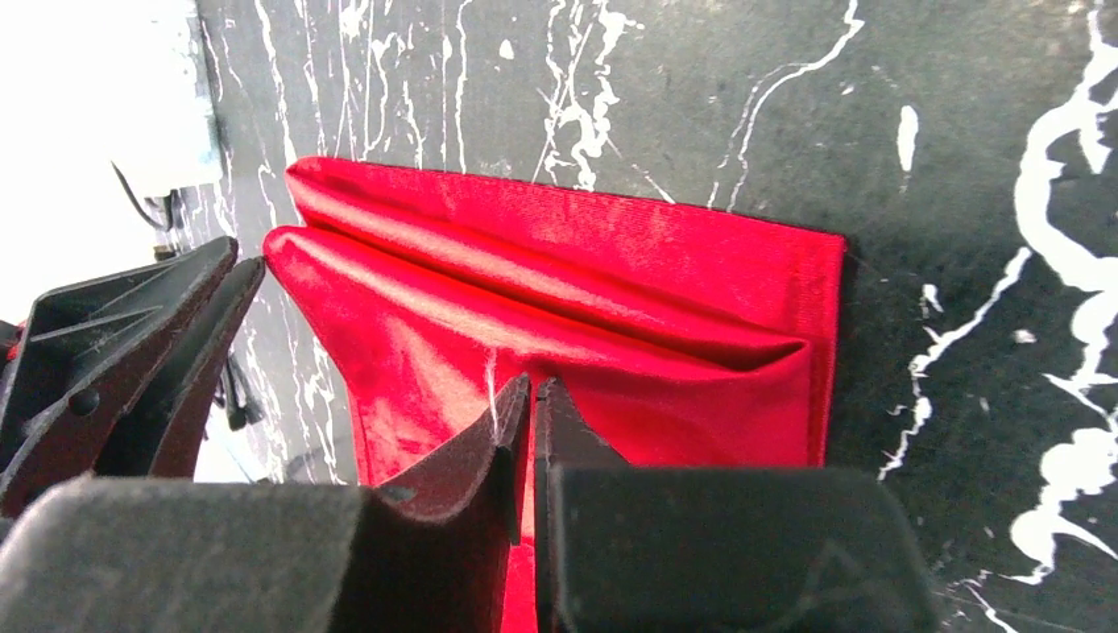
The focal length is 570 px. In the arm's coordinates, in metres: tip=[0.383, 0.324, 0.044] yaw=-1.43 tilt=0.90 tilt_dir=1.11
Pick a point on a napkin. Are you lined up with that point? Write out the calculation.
Napkin: pixel (582, 303)
Where the gripper would land if lowered straight down: (598, 357)
Gap right in the picture ≈ 0.000 m
Gap up in the picture ≈ 0.019 m
Picture right, in the arm's axes = (cos(yaw), sin(yaw)) = (cos(-1.43), sin(-1.43)) = (0.140, -0.990)
Picture up, in the arm's axes = (-sin(yaw), cos(yaw)) = (0.990, 0.140)
Move = gap right × picture right + gap up × picture up = 0.000 × (0.140, -0.990) + 0.019 × (0.990, 0.140) = (0.019, 0.003) m
Target = tip + move = (0.383, 0.324) + (0.019, 0.003) = (0.402, 0.327) m
Length of the move = √(0.019² + 0.003²) = 0.019 m
Lined up (within 0.02 m)? 0.019 < 0.02, so yes
